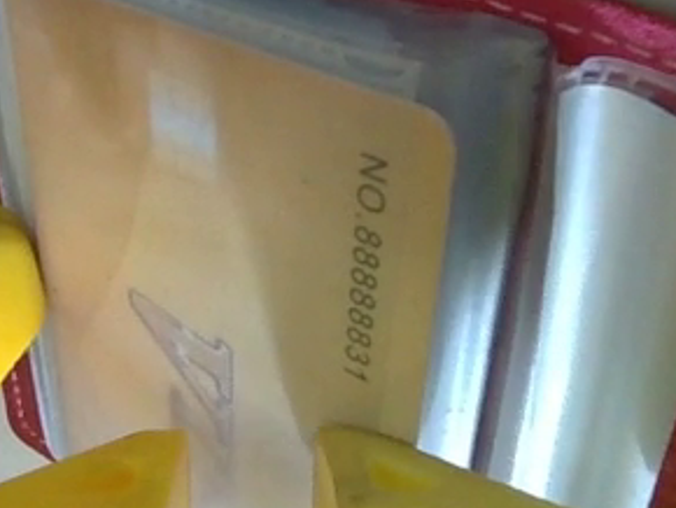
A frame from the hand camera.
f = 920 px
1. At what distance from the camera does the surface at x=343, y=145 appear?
About 7.5 cm.
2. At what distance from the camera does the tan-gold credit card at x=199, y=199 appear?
About 9.1 cm.
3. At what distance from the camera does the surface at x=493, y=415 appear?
About 8.6 cm.
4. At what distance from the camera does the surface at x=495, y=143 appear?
About 7.1 cm.
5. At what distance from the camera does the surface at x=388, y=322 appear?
About 8.2 cm.
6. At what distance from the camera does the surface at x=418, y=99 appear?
About 6.9 cm.
